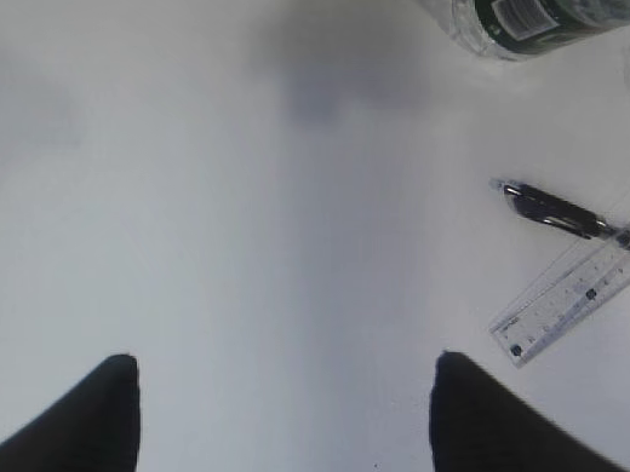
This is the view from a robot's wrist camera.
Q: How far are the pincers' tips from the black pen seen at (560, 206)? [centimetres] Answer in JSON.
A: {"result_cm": 25.2}
